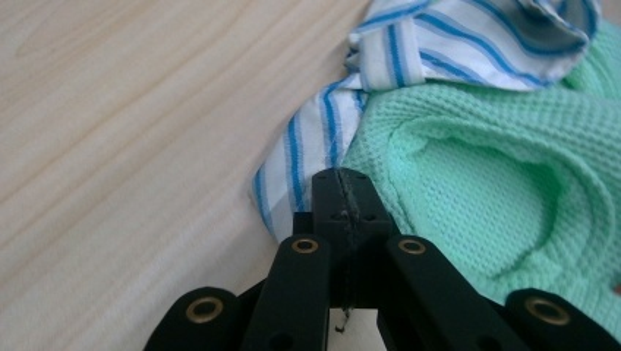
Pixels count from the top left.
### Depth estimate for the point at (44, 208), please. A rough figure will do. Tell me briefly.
11 cm, roughly.

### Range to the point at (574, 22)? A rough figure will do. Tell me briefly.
Roughly 14 cm from the viewpoint.

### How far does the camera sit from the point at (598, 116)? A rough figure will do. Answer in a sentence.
It's about 12 cm away.

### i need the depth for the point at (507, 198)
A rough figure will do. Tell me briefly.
Looks like 12 cm.

